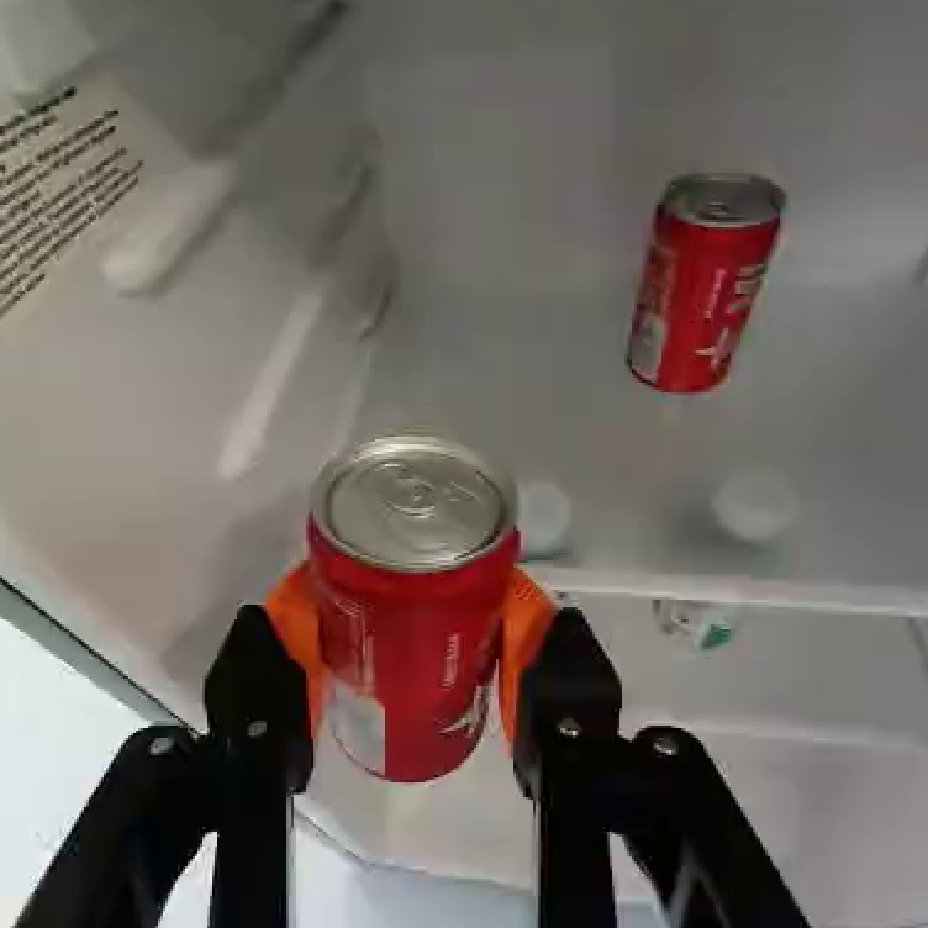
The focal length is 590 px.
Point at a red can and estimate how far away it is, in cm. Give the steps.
Location: (716, 225)
Edge pixels: (679, 391), (726, 177)
Span in the image = sqrt((726 - 679)**2 + (391 - 177)**2) = 219 px
True span ~ 10.9 cm
Distance from the camera = focal length * true span / span in the image = 590 * 10.9 / 219 = 29.4 cm
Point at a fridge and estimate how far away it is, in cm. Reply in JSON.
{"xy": [75, 201], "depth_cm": 15.4}
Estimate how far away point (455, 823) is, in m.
0.488
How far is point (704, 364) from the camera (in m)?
0.323
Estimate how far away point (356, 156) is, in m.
0.358
